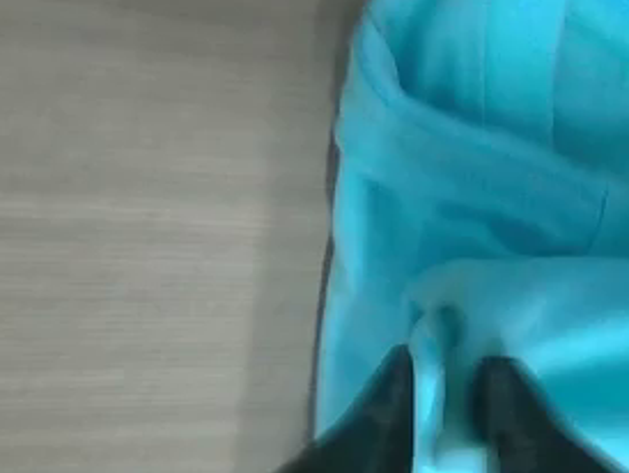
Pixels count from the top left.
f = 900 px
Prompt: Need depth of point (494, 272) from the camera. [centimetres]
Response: ~16.1 centimetres

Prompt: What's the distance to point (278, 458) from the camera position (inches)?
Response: ~9.9 inches

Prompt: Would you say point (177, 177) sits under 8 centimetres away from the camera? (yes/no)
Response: no

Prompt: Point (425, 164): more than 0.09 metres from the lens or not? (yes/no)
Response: yes

